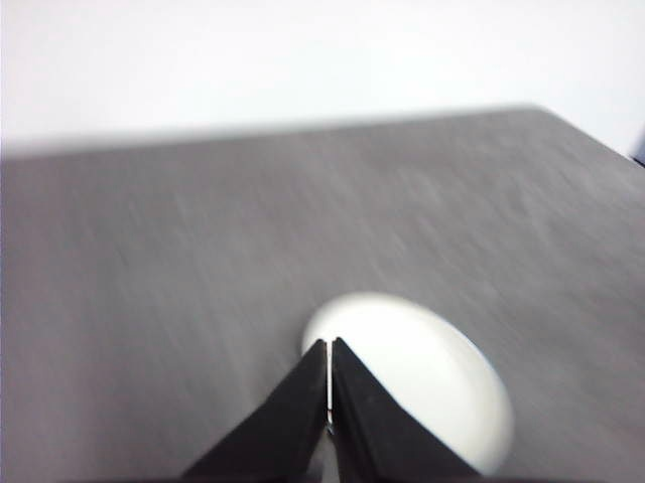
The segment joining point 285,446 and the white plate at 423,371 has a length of 460 millimeters.
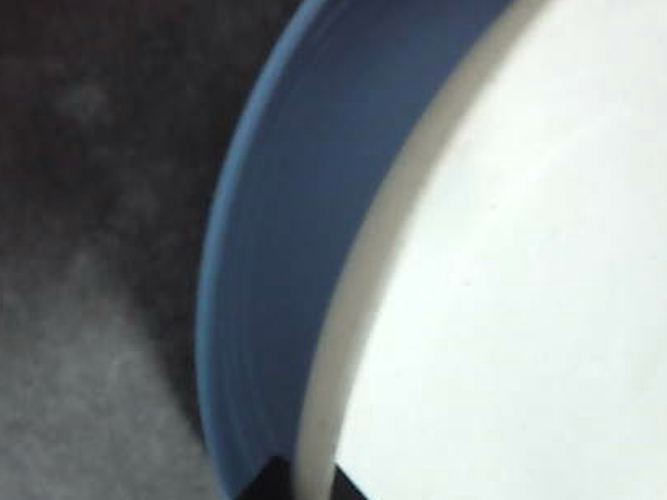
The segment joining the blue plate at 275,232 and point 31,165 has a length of 53 millimeters.
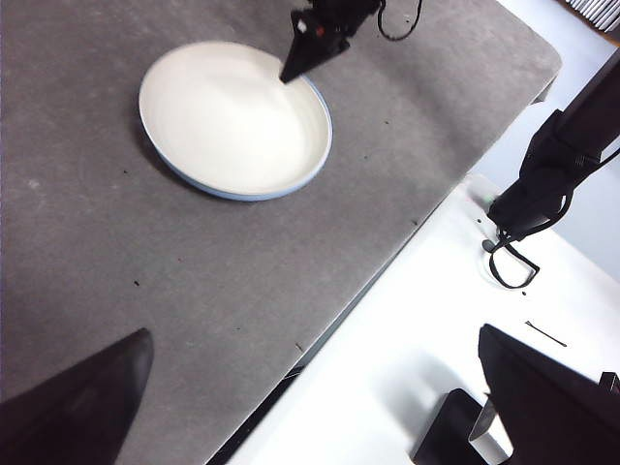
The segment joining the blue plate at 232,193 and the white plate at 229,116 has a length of 113 millimeters.
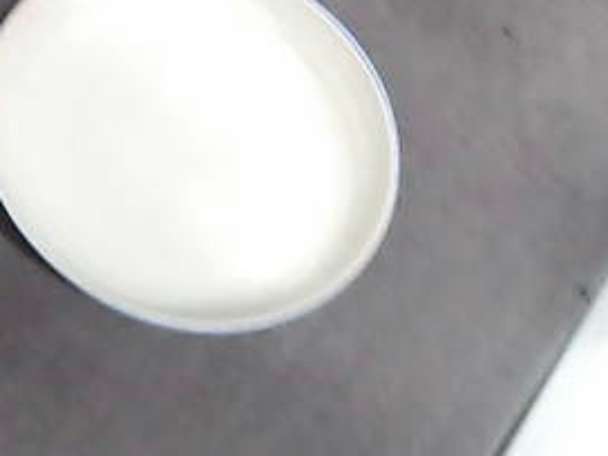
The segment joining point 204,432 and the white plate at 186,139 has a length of 144 millimeters.
